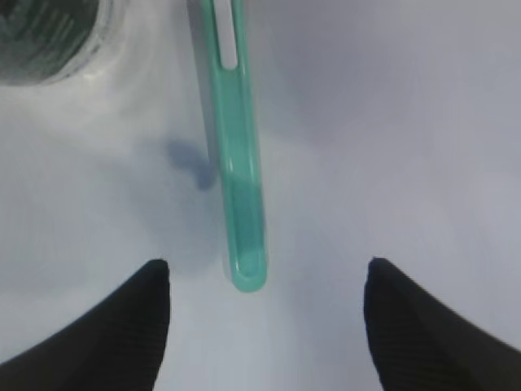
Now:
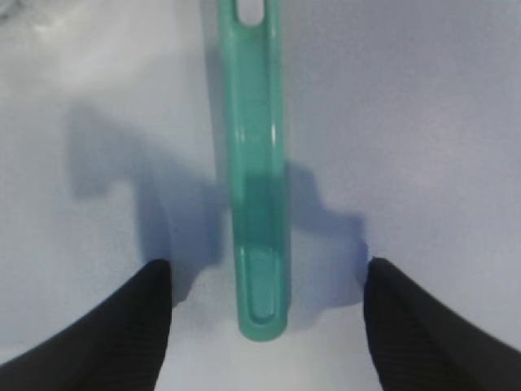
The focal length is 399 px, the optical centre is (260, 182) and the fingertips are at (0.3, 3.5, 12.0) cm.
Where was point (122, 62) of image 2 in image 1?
[143, 97]
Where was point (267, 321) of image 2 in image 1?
[252, 273]
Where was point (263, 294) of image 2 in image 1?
[248, 253]
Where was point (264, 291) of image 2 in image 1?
[249, 251]
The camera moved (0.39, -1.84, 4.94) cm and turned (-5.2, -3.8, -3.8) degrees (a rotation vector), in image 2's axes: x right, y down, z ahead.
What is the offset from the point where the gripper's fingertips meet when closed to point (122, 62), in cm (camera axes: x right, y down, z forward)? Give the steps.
Match in image 1: (143, 97)
Lens distortion: small
With the camera's turn undone = (143, 97) rotated by (5.2, 3.8, 3.8) degrees = (176, 53)
Disparity in x = 176 − 122 = 54 px
Pixels from centre = 176 − 260 = -84 px
Depth = (focal length × move right − pixels from centre × move ahead) ÷ disparity = (399 × 0.39 − (-84) × 4.94) ÷ 54 = (155.61 − (-414.96)) ÷ 54 = 570.57 ÷ 54 = 10.6 cm
Right of the camera = (x − centre x) × depth ÷ focal length = (122 − 260) × 10.6 ÷ 399 = -3.7 cm
Down from the camera = (y − centre y) × depth ÷ focal length = (62 − 182) × 10.6 ÷ 399 = -3.2 cm
Offset = (right, down, depth) − fingertips = (-3.7, -3.2, 10.6) − (0.3, 3.5, 12.0) = (-4.0, -6.7, -1.4) cm
Would closing now pinch that exact spot? no
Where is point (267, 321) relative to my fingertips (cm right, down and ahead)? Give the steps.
Match in image 1: (252, 273)
Lens distortion: small
With the camera's turn undone = (252, 273) rotated by (5.2, 3.8, 3.8) degrees = (274, 236)
Disparity in y = 236 − 321 = -85 px
Pixels from centre = 236 − 182 = 54 px
Depth = (focal length × move down − pixels from centre × move ahead) ÷ disparity = (399 × (-1.84) − 54 × 4.94) ÷ (-85) = (-734.16 − 266.76) ÷ (-85) = -1000.92 ÷ (-85) = 11.8 cm
Right of the camera = (x − centre x) × depth ÷ focal length = (267 − 260) × 11.8 ÷ 399 = 0.2 cm
Down from the camera = (y − centre y) × depth ÷ focal length = (321 − 182) × 11.8 ÷ 399 = 4.1 cm
Offset = (right, down, depth) − fingertips = (0.2, 4.1, 11.8) − (0.3, 3.5, 12.0) = (-0.1, 0.6, -0.2) cm
Would closing now pinch that exact spot? yes
